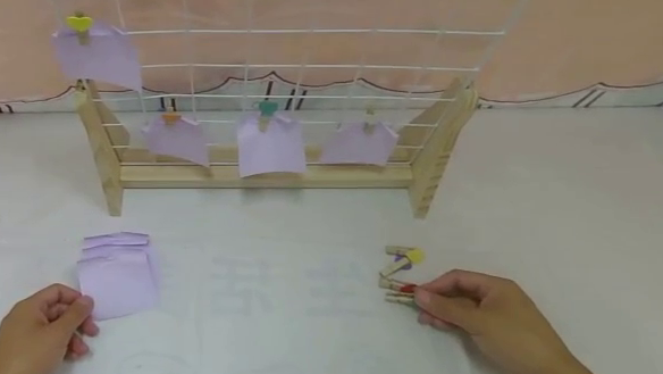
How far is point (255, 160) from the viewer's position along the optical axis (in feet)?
1.87

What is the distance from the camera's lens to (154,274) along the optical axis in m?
0.58

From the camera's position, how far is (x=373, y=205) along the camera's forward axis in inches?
26.79

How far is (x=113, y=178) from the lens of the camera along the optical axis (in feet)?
1.90

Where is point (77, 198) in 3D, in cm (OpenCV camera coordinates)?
(-29.9, 1.9, 61.0)

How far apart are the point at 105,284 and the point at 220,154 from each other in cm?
19.8

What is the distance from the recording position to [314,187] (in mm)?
662

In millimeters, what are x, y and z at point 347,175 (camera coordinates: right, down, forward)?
(17, -15, 654)

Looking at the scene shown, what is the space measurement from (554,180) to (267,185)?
13.10 inches

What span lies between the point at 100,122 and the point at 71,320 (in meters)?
0.22

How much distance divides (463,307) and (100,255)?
371mm

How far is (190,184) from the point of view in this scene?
24.69 inches

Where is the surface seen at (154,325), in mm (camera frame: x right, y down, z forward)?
(-182, 161, 563)

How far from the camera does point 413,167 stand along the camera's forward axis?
0.67 metres

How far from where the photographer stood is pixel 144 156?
614 millimetres

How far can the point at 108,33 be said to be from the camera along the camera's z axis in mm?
403

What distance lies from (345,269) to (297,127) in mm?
186

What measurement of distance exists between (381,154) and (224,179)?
7.00 inches
